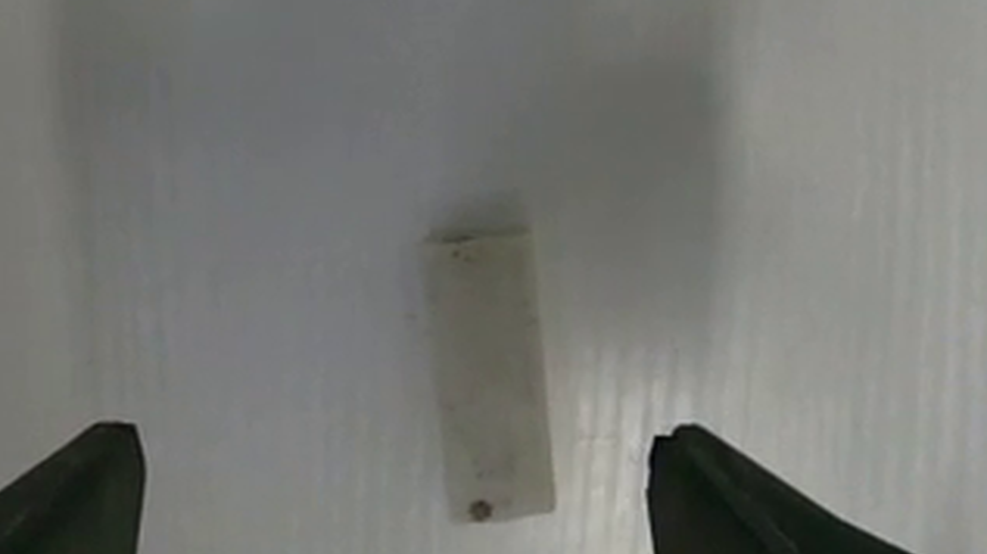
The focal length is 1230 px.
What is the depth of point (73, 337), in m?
0.241
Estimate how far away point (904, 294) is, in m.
0.224
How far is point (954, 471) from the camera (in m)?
0.230
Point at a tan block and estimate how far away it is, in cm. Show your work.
Pixel: (490, 375)
Opposite edges: (433, 372), (542, 362)
Size in pixels = sqrt((542 - 433)**2 + (372 - 362)**2) = 109 px
Physical size ~ 2.0 cm
Distance from the camera = focal length * physical size / size in pixels = 1230 * 2.0 / 109 = 22.6 cm
